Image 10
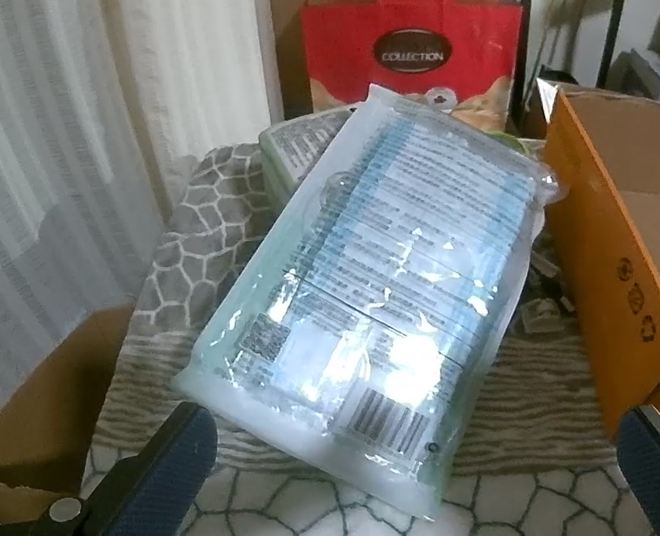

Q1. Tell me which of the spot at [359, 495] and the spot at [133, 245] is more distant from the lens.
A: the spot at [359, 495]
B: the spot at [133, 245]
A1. B

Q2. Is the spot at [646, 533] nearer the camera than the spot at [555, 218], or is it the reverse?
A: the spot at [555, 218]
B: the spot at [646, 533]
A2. B

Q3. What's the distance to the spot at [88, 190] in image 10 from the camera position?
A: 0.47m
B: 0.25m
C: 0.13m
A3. A

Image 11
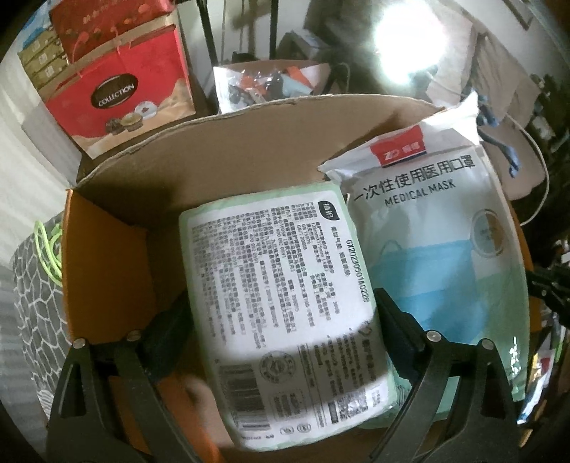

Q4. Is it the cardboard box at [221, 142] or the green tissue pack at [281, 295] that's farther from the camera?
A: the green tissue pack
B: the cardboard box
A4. B

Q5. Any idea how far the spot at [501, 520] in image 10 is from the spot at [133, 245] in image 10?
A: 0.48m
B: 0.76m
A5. A

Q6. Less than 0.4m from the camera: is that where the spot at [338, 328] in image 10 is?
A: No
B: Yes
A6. B

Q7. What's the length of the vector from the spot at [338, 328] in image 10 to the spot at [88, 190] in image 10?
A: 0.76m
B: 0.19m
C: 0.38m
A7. C

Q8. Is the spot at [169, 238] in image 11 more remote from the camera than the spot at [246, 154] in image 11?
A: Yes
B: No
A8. A

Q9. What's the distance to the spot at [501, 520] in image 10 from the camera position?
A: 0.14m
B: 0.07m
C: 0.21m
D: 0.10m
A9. C

